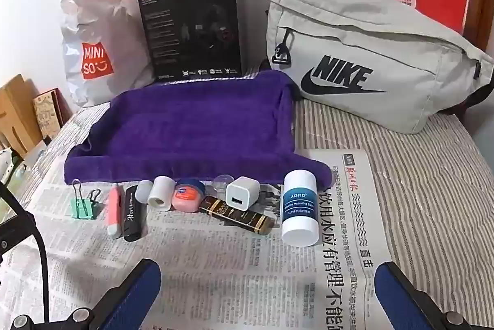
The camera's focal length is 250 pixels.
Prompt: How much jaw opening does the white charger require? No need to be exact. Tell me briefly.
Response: About 35 mm across.

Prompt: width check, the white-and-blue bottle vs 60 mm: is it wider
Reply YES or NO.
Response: NO

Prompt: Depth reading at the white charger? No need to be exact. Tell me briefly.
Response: Looks like 260 mm.

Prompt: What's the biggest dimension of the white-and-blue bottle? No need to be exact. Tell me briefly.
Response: 81 mm or so.

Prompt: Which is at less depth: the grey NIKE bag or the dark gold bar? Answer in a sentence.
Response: The dark gold bar sits closer.

